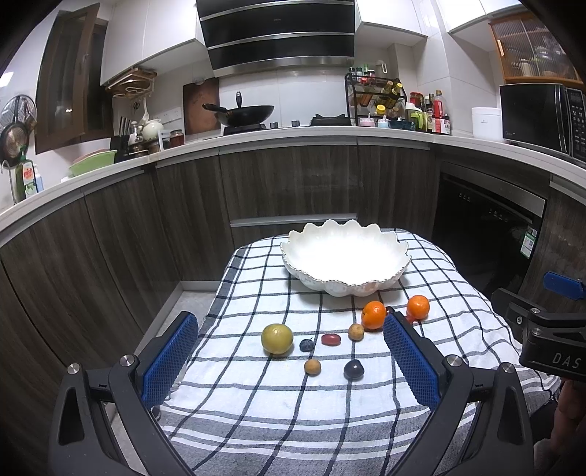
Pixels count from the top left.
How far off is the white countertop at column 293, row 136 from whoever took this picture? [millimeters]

approximately 795 mm

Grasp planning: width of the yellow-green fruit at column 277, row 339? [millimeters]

approximately 46 mm

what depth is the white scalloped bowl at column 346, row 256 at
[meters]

approximately 0.54 m

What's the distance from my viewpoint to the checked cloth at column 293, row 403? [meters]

approximately 0.23 m

